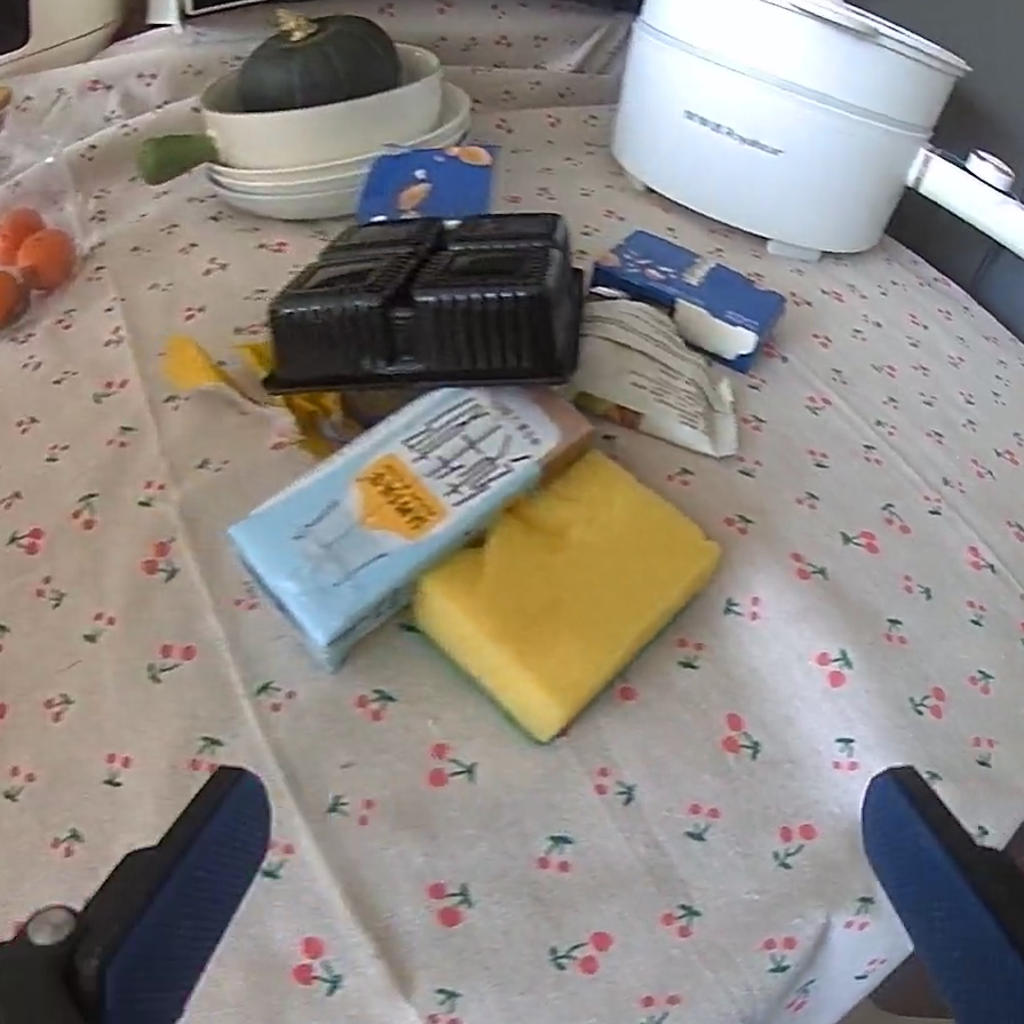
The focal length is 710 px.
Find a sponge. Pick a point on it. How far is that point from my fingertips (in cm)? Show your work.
Where the fingertips would meet: at (562, 759), depth ≈ 13.1 cm
Sponge: at (584, 565), depth ≈ 22.1 cm
Ahead = object depth − fingertip depth = 22.1 − 13.1 = 9.0 cm
Right of the fingertips ≈ 0.7 cm
Down from the fingertips ≈ -3.8 cm
Straight-line distance = √(ahead² + right² + down²) = √(9.0² + 0.7² + (-3.8)²) = 9.8 cm
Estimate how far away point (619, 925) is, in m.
0.188
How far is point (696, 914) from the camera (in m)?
0.194
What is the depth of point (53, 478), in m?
0.235
